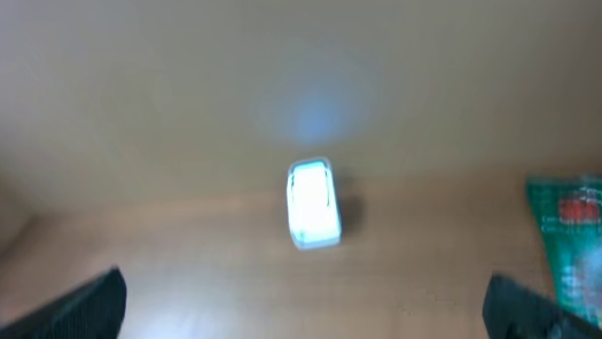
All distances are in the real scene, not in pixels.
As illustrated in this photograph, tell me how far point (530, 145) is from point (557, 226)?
160 mm

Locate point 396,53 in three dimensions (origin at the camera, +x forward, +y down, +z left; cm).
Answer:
(58.5, -18.5, -15.2)

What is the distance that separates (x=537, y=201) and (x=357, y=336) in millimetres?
383

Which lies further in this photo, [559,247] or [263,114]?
[263,114]

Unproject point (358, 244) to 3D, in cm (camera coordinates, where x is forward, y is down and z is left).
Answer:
(69.0, 13.6, -10.6)

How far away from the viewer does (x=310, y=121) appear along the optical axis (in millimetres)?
706

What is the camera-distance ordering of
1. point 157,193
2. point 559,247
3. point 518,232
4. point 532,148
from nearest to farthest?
point 559,247 → point 518,232 → point 532,148 → point 157,193

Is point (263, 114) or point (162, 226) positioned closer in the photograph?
point (263, 114)

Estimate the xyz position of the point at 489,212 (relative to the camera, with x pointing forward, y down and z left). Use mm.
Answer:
(660, 75, -335)

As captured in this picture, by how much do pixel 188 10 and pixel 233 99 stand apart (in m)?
0.173

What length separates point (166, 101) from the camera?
2.350 ft

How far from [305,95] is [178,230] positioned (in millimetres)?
433

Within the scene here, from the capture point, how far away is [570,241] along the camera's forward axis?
56.8cm

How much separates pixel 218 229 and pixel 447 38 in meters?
0.583

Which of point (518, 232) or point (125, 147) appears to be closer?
point (518, 232)

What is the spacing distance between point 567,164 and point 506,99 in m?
0.197

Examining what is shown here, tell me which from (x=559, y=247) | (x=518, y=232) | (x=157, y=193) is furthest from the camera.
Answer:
(x=157, y=193)

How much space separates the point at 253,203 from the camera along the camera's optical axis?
844 mm

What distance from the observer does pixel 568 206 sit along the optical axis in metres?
0.612

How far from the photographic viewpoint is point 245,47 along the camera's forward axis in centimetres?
61.4

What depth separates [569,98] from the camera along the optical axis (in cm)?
59.8

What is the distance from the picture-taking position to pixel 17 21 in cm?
63.2

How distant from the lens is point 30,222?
1035mm
